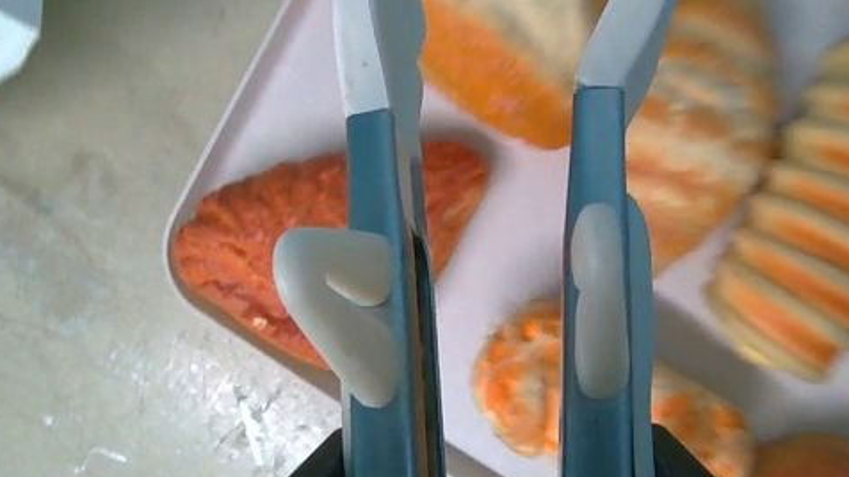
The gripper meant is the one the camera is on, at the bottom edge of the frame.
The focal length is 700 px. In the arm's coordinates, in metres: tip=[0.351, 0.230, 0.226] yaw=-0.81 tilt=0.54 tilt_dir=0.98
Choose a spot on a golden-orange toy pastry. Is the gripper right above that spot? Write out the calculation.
Golden-orange toy pastry: pixel (517, 365)
Spot straight below the gripper: (498, 461)
Gap right in the picture ≈ -0.017 m, after correcting for the viewing angle (in raw pixels, the point is right of the landing spot)
Gap up in the picture ≈ -0.015 m, after correcting for the viewing angle (in raw pixels, the point is above the landing spot)
Picture right, in the arm's axes = (cos(yaw), sin(yaw)) = (cos(-0.81), sin(-0.81)) = (0.689, -0.724)
Picture up, in the arm's axes = (-sin(yaw), cos(yaw)) = (0.724, 0.689)
Move = gap right · picture right + gap up · picture up = -0.017 · (0.689, -0.724) + (-0.015) · (0.724, 0.689) = (-0.023, 0.002) m
New position = tip + move = (0.351, 0.230) + (-0.023, 0.002) = (0.328, 0.232) m
Distance to move = √((-0.023)² + 0.002²) = 0.023 m
Lined up (within 0.02 m)? 0.023 ≥ 0.02, so no
